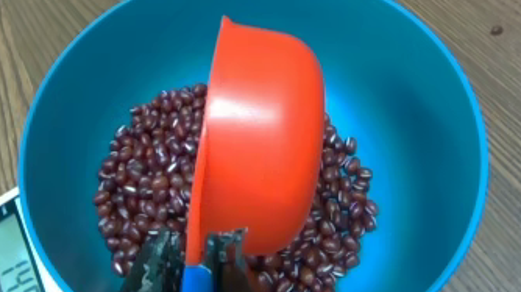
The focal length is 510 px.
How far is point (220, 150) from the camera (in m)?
0.114
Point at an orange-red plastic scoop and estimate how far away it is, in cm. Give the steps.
Pixel: (264, 113)
Edge pixels: (202, 140), (318, 158)
Size in the image = √((318 − 202)² + (158 − 140)²) = 117 px
Actual size ≈ 2.8 cm
Depth = focal length × actual size / size in the image = 510 × 2.8 / 117 = 12.2 cm
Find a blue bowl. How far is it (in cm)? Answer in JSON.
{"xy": [400, 94], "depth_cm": 21.9}
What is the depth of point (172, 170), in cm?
21.9
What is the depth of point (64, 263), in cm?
17.0
